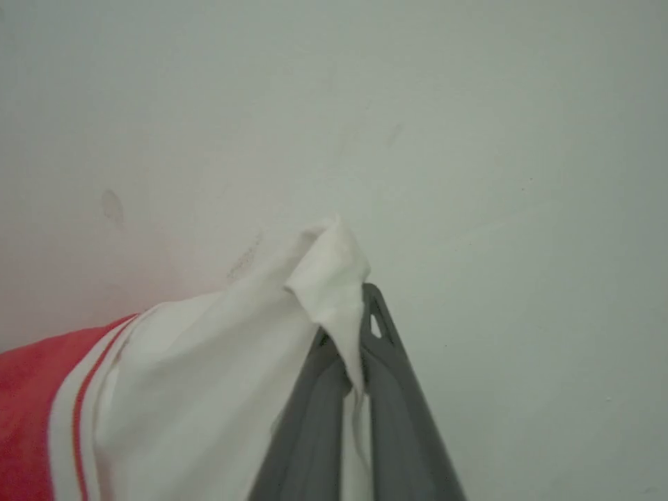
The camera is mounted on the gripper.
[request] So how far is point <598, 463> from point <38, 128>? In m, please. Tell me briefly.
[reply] Roughly 0.331 m.
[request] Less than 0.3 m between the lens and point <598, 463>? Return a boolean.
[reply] True
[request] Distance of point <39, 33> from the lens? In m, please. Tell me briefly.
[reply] 0.138 m from the camera.
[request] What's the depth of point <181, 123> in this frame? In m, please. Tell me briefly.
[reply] It's 0.145 m away.
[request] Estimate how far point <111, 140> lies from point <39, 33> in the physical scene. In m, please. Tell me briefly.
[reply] It comes to 0.049 m.
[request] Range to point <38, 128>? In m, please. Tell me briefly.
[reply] Roughly 0.148 m from the viewpoint.
